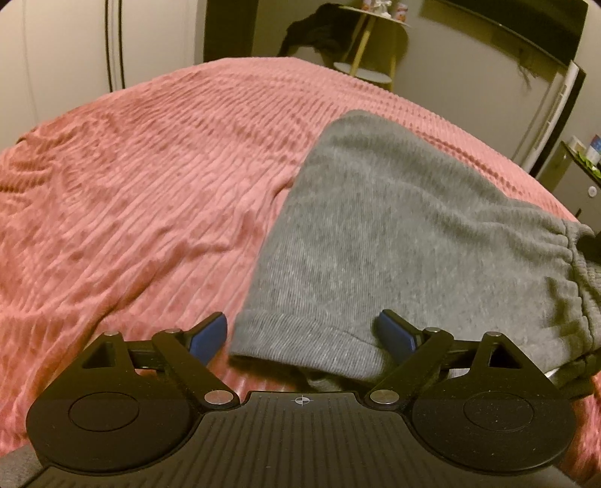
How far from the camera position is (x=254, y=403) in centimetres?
5.9

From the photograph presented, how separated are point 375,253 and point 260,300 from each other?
0.078 metres

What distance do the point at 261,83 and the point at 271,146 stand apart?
238 millimetres

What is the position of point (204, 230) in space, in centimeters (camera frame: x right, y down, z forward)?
(-7.6, -1.4, 20.9)

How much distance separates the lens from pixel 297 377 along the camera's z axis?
13.9 centimetres

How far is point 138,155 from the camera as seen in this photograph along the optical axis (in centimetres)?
26.1

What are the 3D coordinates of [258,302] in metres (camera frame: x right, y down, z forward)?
(-0.025, 0.031, 0.156)

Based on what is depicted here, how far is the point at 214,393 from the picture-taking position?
0.203ft

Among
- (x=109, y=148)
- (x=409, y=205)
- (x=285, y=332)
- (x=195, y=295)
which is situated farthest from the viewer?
(x=109, y=148)

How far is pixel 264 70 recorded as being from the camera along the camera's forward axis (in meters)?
0.496

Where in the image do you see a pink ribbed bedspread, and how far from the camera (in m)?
(131, 187), 0.227 m

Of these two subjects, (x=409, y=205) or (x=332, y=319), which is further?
(x=409, y=205)

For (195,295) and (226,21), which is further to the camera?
(226,21)

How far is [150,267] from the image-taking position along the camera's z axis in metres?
0.176

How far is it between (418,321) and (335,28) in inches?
77.54

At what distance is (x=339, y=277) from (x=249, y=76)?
1.548 ft

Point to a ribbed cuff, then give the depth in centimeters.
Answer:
(300, 338), 14.1 centimeters

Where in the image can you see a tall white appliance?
(556, 112)

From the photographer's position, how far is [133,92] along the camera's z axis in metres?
0.385

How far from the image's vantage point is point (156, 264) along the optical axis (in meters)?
0.179
